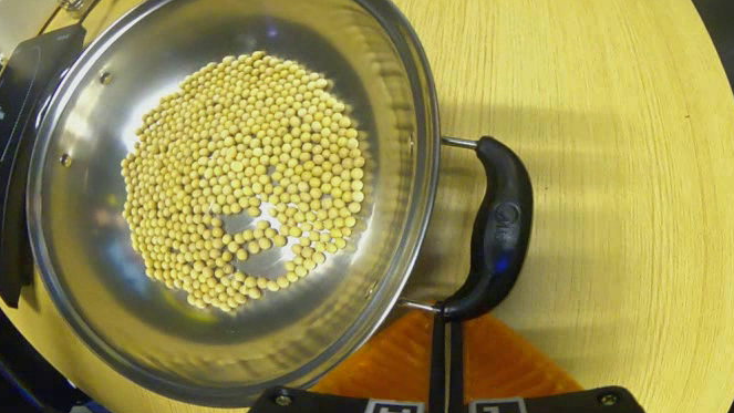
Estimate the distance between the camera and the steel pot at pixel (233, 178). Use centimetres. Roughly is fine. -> ~20 cm
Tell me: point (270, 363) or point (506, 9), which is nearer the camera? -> point (270, 363)
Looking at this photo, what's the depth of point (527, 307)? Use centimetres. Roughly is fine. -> ~17 cm
